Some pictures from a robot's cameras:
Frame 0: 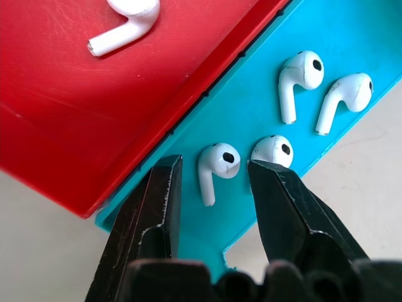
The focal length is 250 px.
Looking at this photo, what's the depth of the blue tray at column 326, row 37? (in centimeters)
11.6
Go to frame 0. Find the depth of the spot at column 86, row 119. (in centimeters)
10.1
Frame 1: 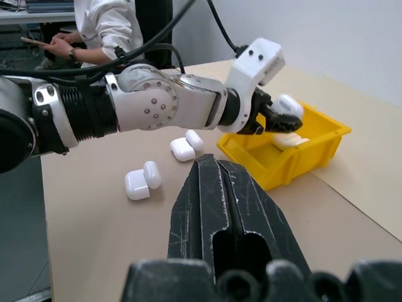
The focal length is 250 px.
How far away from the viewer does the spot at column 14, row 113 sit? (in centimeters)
19.2
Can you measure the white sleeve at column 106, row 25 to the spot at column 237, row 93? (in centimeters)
85.3
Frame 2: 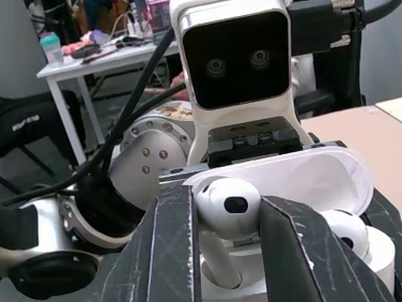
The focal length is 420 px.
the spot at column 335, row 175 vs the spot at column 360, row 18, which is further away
spot at column 360, row 18
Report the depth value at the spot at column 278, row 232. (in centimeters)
8.2
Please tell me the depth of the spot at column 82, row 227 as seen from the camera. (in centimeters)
29.8
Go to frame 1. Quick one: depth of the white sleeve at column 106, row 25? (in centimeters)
94.3
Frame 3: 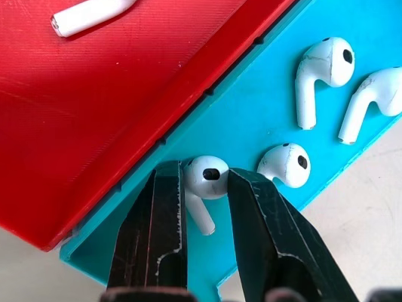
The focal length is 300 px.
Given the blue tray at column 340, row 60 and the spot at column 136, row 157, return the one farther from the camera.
blue tray at column 340, row 60
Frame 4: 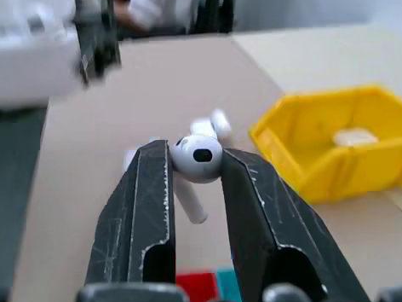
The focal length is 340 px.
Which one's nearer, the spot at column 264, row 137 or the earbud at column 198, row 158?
earbud at column 198, row 158
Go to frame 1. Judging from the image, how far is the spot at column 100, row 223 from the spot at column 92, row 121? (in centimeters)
14.2
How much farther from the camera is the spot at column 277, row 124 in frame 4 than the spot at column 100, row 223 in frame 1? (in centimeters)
9.3
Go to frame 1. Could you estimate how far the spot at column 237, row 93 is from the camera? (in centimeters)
30.8
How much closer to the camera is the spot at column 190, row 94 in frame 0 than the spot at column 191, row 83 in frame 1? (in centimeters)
18.4
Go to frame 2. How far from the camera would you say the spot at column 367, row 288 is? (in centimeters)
6.4
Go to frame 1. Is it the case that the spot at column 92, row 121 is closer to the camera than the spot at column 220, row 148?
yes
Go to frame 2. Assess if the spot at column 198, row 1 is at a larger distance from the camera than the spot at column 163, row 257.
yes
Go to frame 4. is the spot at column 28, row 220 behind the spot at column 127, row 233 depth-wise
yes
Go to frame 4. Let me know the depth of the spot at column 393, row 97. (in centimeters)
40.8
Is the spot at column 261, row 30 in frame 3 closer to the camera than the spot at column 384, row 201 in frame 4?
yes
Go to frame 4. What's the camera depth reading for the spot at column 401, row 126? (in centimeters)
40.7
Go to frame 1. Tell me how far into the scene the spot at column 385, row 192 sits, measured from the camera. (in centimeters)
36.8
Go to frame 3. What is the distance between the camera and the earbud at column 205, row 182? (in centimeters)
9.7
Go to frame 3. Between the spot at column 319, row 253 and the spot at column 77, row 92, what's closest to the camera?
spot at column 319, row 253
